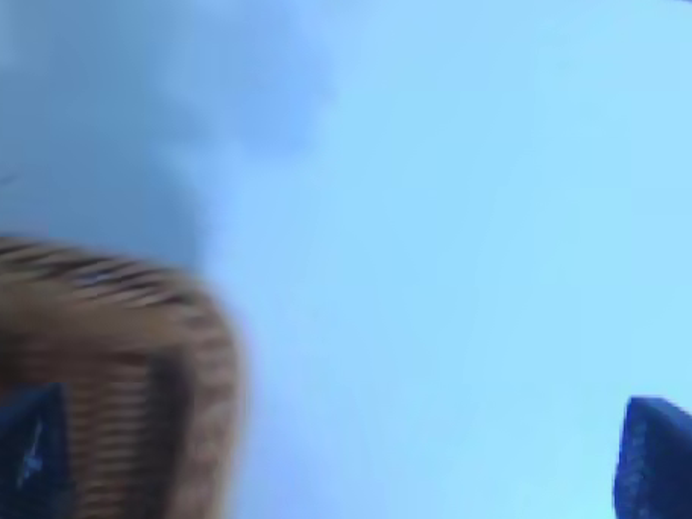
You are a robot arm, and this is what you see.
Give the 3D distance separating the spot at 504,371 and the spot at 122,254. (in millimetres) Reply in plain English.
~166 mm
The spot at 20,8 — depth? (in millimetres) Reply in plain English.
About 333 mm.
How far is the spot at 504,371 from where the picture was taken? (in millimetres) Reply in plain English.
320 mm from the camera.
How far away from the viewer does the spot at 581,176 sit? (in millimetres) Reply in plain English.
Around 325 mm.
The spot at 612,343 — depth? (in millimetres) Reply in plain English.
The spot at 612,343 sits about 320 mm away.
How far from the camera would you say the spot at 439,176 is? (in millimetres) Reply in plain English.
I'd say 327 mm.
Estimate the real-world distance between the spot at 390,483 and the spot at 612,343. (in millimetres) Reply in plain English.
Looks like 107 mm.
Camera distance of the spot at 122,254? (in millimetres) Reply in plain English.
Maybe 326 mm.
